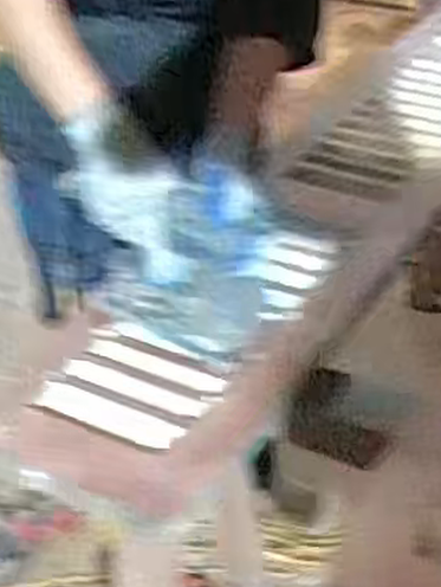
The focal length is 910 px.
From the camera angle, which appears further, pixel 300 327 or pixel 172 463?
pixel 300 327

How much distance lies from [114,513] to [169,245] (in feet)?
0.871

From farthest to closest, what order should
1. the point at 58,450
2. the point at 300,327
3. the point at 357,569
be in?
the point at 300,327 → the point at 58,450 → the point at 357,569

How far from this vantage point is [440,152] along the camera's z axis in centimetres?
133.5

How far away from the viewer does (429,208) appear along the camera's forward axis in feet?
4.252

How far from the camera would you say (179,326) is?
94.0 centimetres

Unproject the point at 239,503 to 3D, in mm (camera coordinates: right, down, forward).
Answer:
(34, 385, 1643)

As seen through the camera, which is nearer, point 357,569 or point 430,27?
point 357,569

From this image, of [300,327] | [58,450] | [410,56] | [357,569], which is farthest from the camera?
[410,56]

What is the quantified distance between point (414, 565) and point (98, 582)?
995 mm

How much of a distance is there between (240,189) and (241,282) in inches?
3.53

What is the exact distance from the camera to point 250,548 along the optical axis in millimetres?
1625

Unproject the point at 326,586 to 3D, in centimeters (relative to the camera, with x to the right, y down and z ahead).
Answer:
(8.6, 23.8, 71.7)

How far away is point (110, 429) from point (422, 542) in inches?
13.07

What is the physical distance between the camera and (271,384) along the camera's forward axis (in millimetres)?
944

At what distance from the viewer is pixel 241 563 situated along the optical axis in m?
1.608

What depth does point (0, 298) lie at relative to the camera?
7.340 ft

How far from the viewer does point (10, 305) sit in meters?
2.232

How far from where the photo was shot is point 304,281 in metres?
1.073

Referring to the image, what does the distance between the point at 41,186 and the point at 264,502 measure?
2.746 feet

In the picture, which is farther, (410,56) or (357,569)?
(410,56)

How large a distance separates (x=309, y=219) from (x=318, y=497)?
70.9cm

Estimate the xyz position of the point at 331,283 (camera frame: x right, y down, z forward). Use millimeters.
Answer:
(131, -11, 1072)
